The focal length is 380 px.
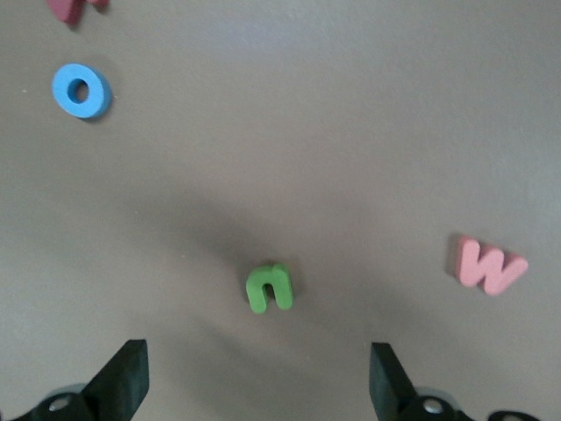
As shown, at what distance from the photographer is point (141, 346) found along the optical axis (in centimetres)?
14.3

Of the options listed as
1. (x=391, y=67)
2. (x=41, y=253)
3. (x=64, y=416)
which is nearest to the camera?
(x=64, y=416)

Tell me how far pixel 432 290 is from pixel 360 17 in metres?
0.14

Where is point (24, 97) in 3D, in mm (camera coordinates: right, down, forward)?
(-130, -57, 194)

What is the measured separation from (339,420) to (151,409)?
0.387 feet

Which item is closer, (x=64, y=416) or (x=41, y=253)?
(x=64, y=416)

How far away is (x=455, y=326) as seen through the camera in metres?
0.21

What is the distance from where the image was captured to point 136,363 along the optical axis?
0.14 m

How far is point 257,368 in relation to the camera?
22.5 cm

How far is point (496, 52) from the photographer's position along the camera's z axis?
17.5 centimetres

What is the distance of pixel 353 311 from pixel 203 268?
0.288ft

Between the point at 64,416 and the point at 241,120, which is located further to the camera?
the point at 241,120

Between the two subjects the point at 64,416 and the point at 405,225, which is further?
the point at 405,225

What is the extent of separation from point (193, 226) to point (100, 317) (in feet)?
0.27

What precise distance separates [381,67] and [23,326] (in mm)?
250

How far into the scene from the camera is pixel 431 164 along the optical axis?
0.622 ft

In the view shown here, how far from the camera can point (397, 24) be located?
17.5 cm

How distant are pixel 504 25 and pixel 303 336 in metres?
0.19

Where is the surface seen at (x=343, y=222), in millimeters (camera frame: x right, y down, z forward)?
(33, 7, 200)

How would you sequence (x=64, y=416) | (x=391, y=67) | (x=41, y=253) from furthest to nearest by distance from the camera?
1. (x=41, y=253)
2. (x=391, y=67)
3. (x=64, y=416)

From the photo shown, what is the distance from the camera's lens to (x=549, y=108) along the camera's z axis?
179 mm

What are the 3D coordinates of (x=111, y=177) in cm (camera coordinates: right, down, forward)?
(-9.0, -1.7, 20.1)

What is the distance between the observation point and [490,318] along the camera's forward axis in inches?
8.19
